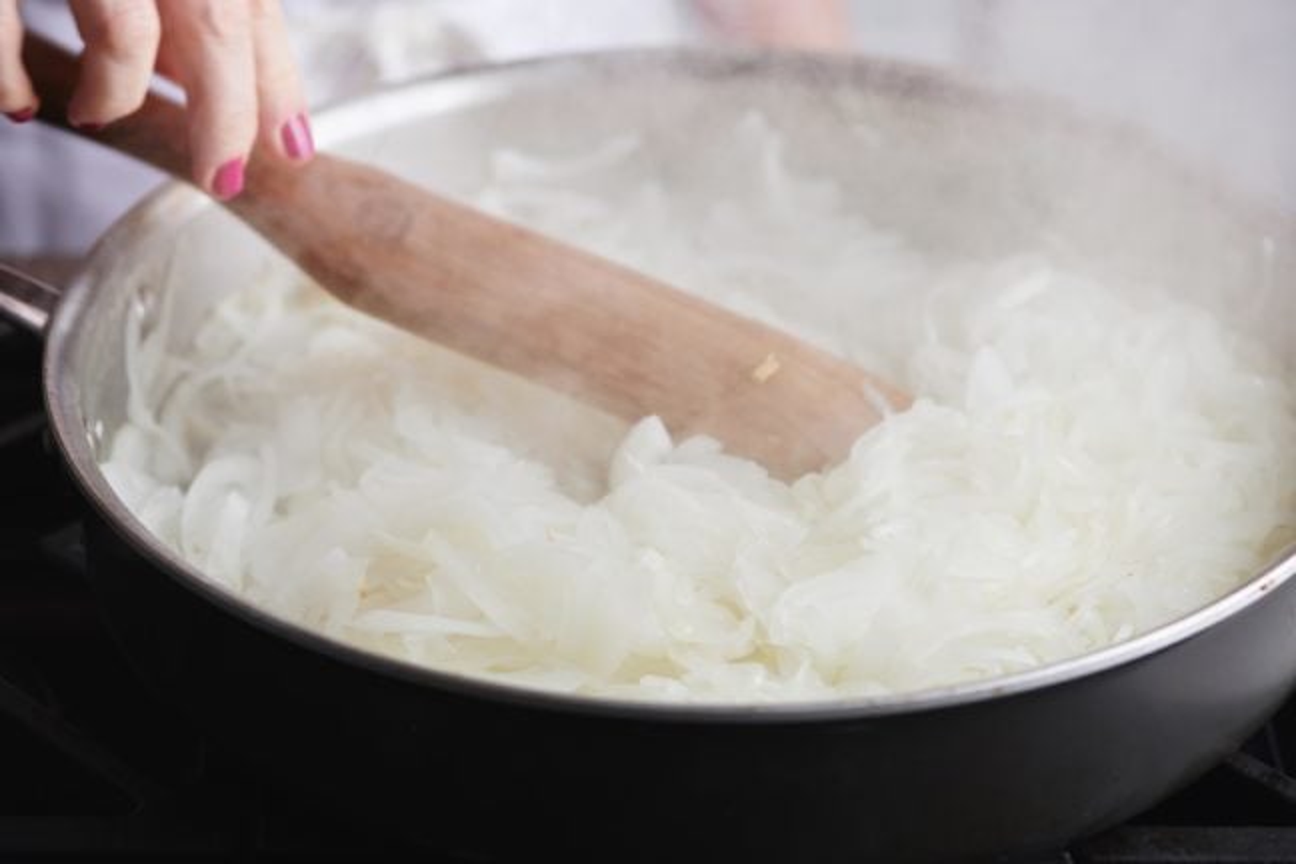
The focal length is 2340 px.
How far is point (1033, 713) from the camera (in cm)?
40.6
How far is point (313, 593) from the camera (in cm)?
48.1
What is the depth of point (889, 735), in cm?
40.0
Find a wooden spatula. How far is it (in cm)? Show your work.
Location: (525, 297)
Edges: (39, 93), (855, 435)
Size in pixels = √((855 − 39)² + (435 − 93)²) = 885 px
True size ≈ 20.0 cm
Depth = focal length × true size / size in pixels = 2340 × 20.0 / 885 = 52.9 cm
